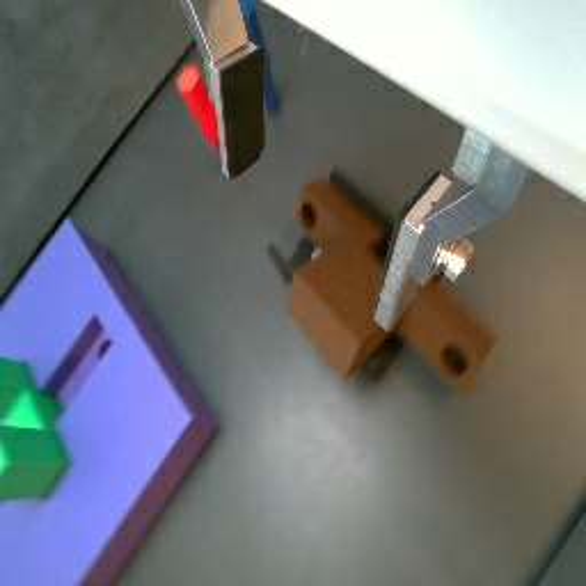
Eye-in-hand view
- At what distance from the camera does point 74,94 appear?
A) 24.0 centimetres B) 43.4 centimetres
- B) 43.4 centimetres
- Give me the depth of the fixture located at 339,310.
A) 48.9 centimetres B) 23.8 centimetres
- B) 23.8 centimetres
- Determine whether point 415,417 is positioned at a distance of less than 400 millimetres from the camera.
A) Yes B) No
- A) Yes
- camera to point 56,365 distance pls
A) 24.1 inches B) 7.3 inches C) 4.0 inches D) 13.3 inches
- D) 13.3 inches
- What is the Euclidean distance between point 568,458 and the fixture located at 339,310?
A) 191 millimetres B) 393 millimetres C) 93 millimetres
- A) 191 millimetres
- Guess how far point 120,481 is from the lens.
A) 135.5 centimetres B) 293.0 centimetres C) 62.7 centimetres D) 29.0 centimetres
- D) 29.0 centimetres
